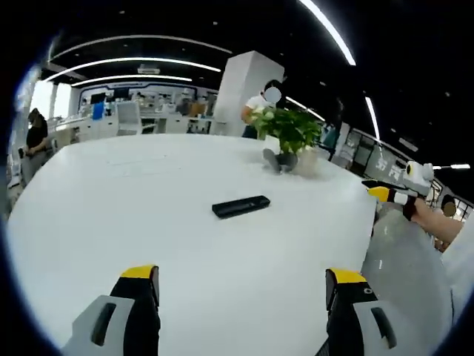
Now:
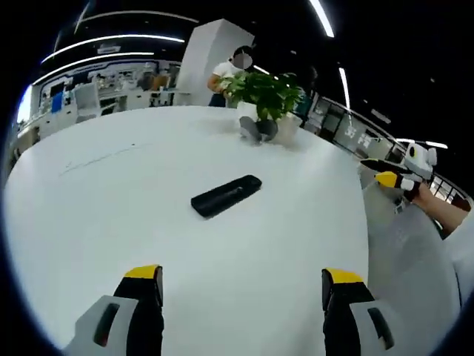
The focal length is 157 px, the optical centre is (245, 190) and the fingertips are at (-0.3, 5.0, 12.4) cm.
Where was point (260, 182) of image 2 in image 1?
[268, 201]
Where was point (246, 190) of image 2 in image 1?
[257, 205]
